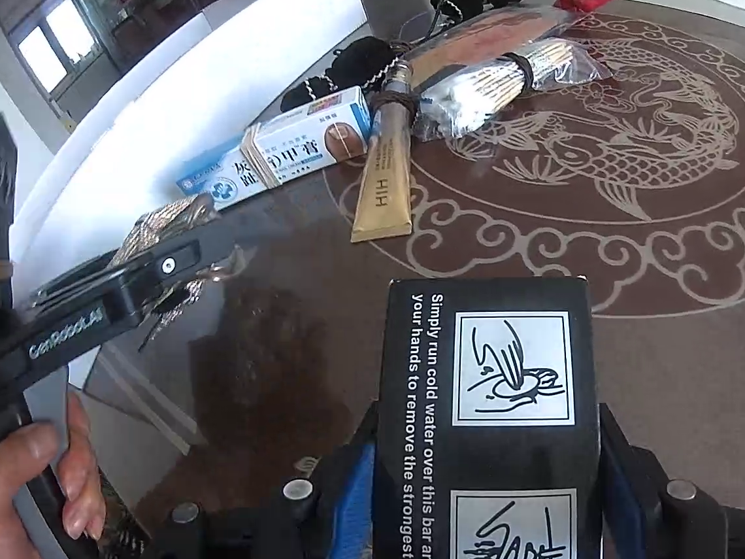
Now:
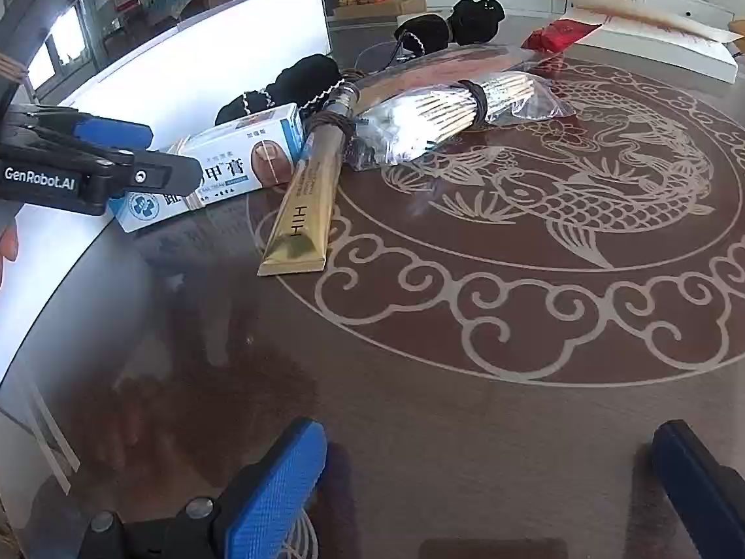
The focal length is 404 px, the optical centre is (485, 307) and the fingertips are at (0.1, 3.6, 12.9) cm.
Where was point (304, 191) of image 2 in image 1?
[381, 166]
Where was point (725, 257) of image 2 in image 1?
out of view
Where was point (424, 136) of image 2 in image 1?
[482, 110]
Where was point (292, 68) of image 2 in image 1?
[346, 51]
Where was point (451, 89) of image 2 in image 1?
[500, 63]
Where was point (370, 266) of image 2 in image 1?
[450, 227]
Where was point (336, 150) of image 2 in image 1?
[403, 125]
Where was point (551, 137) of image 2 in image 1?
[592, 100]
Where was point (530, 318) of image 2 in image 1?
[587, 264]
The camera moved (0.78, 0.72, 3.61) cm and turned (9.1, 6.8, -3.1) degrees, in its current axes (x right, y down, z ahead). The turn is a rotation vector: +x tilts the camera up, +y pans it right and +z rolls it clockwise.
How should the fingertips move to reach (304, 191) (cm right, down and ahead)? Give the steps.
Same point in image 1: (381, 166)
Lens distortion: too large to triangulate
Depth by eye ≈ 17.2 cm
Right of the camera ≈ -8.6 cm
Down from the camera ≈ -5.5 cm
From the fingertips = (right, down, depth) - fingertips = (-8.6, -5.5, 17.2) - (0.1, 3.6, 12.9) = (-8.7, -9.1, 4.3) cm
Between the fingers? no
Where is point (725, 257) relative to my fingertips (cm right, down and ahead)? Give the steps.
Same point in image 1: out of view, so can't triangulate
Depth by eye ≈ 16.0 cm
Right of the camera ≈ 10.9 cm
Down from the camera ≈ -2.3 cm
From the fingertips = (right, down, depth) - fingertips = (10.9, -2.3, 16.0) - (0.1, 3.6, 12.9) = (10.8, -5.9, 3.1) cm
Between the fingers? no
